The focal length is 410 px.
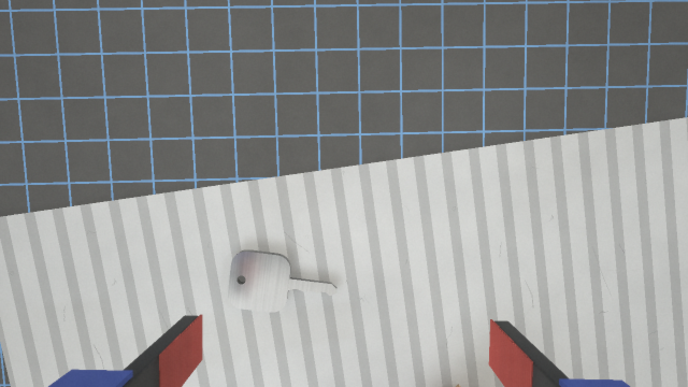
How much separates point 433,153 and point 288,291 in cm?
9.2

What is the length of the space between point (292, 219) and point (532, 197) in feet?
0.363

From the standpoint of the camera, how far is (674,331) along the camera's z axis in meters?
0.197

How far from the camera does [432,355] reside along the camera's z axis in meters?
0.195

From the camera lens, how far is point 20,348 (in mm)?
190

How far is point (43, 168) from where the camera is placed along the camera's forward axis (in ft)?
0.602

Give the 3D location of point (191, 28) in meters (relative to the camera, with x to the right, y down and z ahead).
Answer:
(-0.066, -0.072, 0.180)

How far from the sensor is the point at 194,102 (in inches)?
7.19

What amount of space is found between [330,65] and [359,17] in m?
0.024

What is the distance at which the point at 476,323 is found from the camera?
195 millimetres

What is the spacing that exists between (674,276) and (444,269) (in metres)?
0.110

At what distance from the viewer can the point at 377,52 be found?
183mm

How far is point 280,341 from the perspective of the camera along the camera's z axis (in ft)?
0.633

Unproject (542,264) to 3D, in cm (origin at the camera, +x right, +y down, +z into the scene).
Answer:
(9.3, 3.3, 19.3)

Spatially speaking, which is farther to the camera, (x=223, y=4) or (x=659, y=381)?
(x=659, y=381)

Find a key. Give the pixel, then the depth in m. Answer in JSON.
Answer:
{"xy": [267, 282], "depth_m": 0.187}
